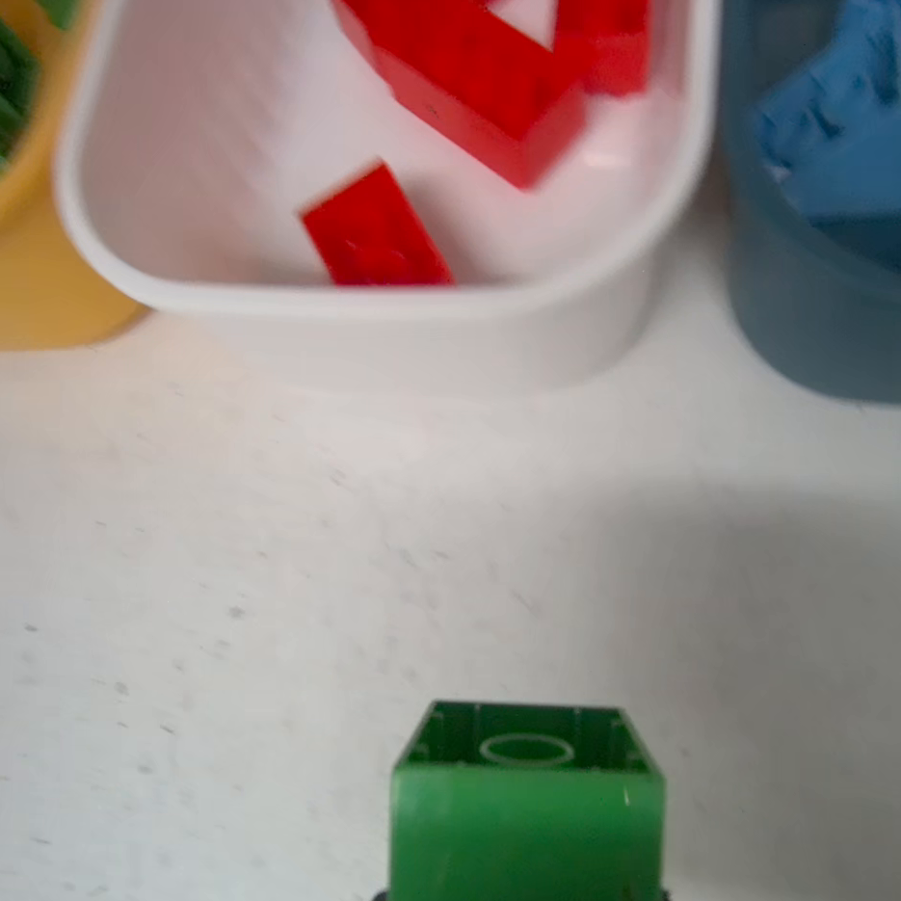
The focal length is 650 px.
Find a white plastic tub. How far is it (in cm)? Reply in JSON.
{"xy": [229, 111], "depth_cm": 22.0}
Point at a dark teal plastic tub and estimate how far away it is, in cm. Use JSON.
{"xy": [853, 315], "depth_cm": 14.1}
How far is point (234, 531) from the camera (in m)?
0.21
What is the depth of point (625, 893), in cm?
7.0
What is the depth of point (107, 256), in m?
0.16
